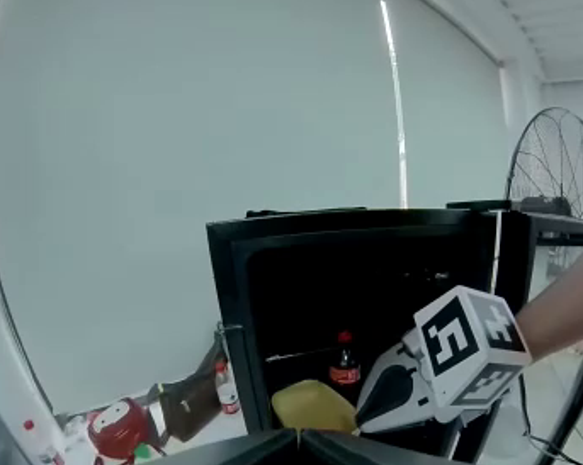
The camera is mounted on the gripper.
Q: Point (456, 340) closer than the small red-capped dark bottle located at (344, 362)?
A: Yes.
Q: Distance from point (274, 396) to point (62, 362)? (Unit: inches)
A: roughly 31.7 in
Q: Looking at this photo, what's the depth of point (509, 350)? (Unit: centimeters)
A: About 14.3 cm from the camera.
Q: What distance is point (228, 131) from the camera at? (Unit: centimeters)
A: Depth: 94.8 cm.
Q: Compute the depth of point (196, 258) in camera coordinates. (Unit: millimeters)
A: It's about 886 mm away.
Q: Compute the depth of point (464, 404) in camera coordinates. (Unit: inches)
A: It's roughly 6.0 in from the lens.
